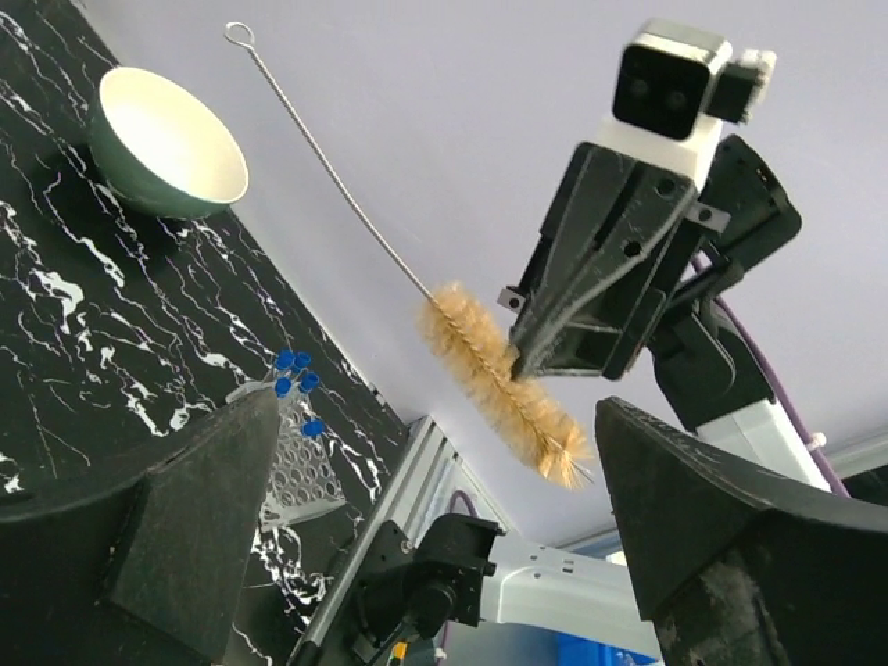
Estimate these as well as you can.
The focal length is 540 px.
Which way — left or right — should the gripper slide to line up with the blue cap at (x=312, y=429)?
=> Left.
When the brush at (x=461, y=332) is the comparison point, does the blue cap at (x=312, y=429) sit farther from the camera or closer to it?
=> Farther.
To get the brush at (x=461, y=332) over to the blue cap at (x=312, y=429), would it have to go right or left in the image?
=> Left.
